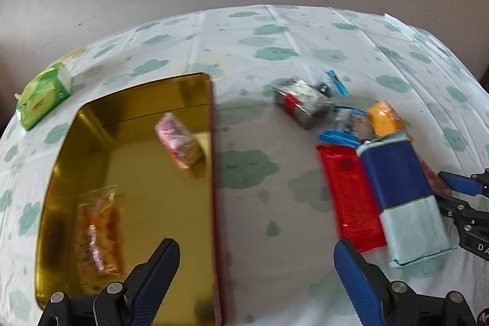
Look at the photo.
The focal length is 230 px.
Prompt: Edge to edge, how wide is the pink packet? Roughly is fine. Reply in plain English.
Response: Roughly 0.03 metres.

Prompt: From the camera, how far is the pink packet? Roughly is fine. Reply in plain English.
Response: It's about 0.19 metres away.

Prompt: How far into the scene is the tin, counting from the camera? Roughly is fine. Reply in plain English.
Response: I'd estimate 0.15 metres.

